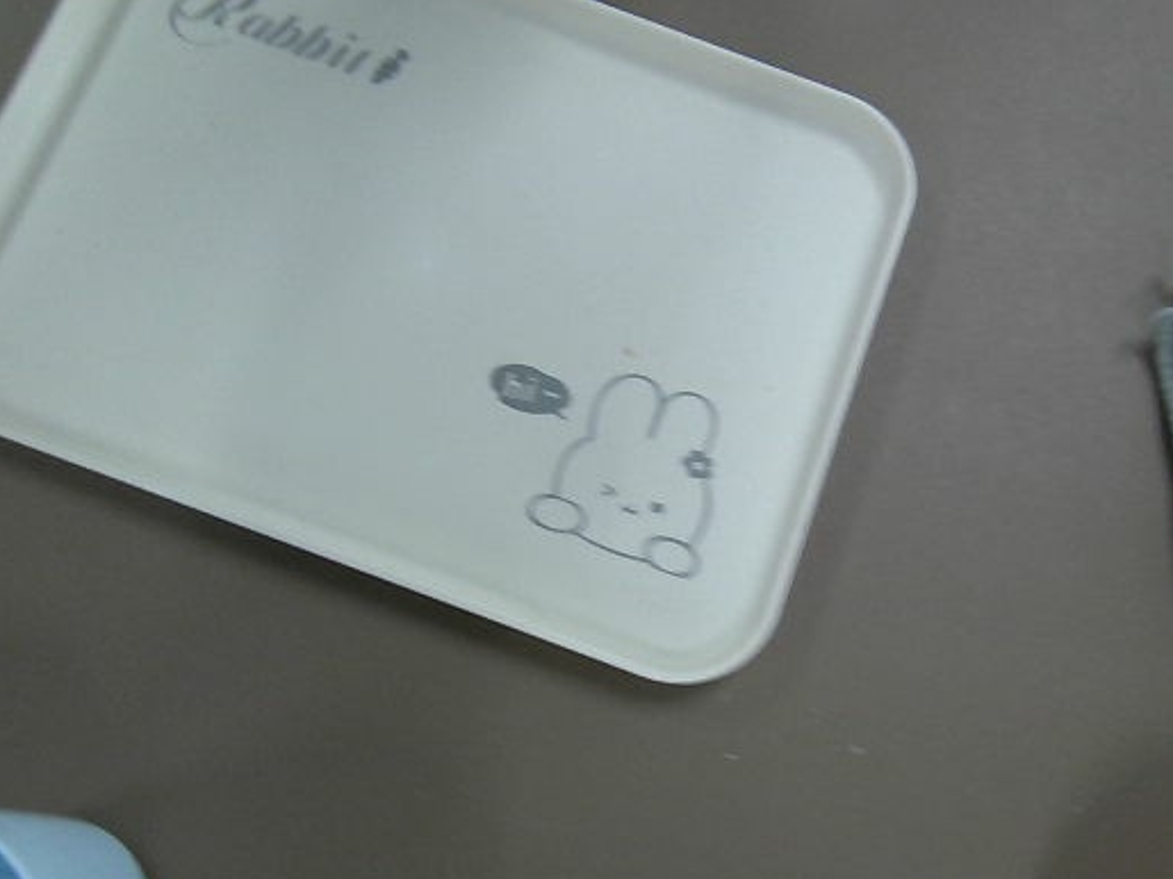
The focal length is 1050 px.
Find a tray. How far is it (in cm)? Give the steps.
Position in the image: (477, 299)
Opposite edges: (5, 111), (840, 420)
Span in the image = sqrt((840 - 5)^2 + (420 - 111)^2) = 890 px
Physical span: about 31.4 cm
Distance from the camera = focal length * physical span / span in the image = 1050 * 31.4 / 890 = 37.0 cm
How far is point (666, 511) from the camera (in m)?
0.360
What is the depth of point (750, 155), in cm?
38.6
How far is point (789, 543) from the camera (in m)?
0.355
